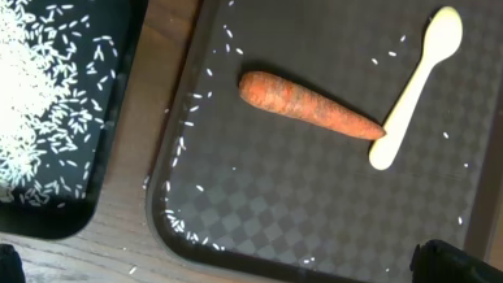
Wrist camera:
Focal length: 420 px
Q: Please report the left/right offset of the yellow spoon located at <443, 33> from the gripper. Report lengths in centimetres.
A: 20.2 to the right
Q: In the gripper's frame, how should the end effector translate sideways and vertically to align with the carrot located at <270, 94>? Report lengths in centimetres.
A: 4.1 to the right and 4.9 down
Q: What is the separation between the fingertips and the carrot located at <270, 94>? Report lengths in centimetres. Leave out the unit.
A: 22.4
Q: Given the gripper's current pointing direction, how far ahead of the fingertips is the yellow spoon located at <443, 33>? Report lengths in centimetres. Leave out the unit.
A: 29.5
